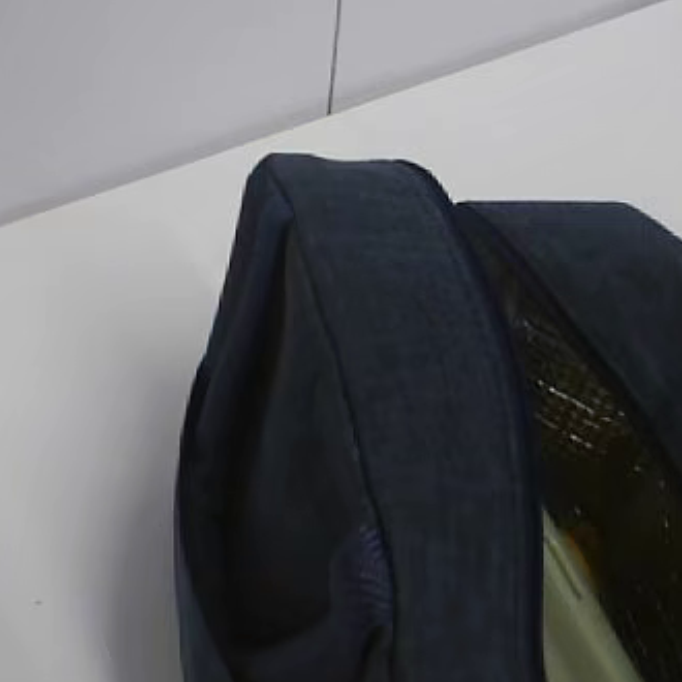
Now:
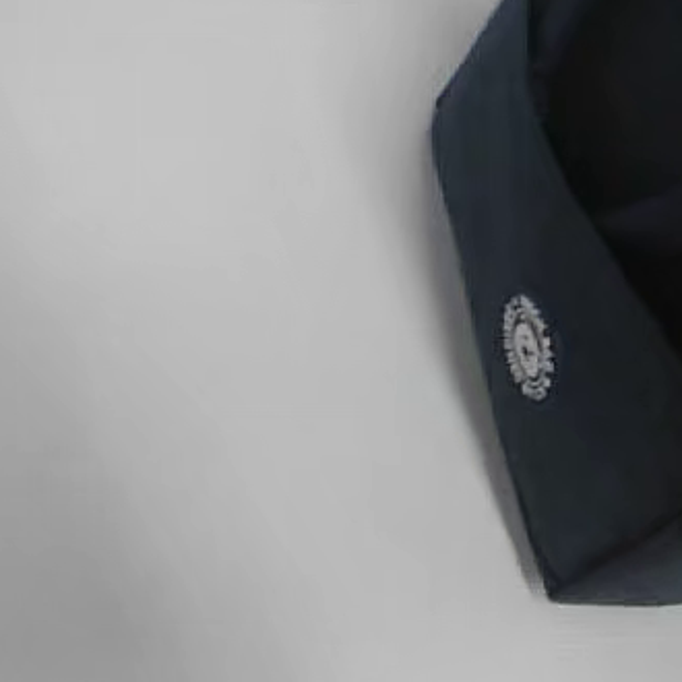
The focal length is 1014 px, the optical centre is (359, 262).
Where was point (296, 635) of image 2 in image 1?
out of view
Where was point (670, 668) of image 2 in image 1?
out of view
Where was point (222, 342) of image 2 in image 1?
out of view
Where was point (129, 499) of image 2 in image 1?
out of view
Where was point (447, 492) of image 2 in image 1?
out of view
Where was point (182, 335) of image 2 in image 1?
out of view
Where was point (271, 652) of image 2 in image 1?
out of view
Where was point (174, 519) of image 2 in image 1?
out of view
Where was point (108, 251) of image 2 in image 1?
out of view
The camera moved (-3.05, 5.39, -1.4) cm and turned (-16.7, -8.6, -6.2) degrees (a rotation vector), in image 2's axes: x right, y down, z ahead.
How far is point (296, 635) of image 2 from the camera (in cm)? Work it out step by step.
In image 1: out of view, so can't triangulate
Depth: about 30.2 cm
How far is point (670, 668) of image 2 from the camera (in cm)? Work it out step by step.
In image 1: out of view, so can't triangulate
Depth: about 29.9 cm
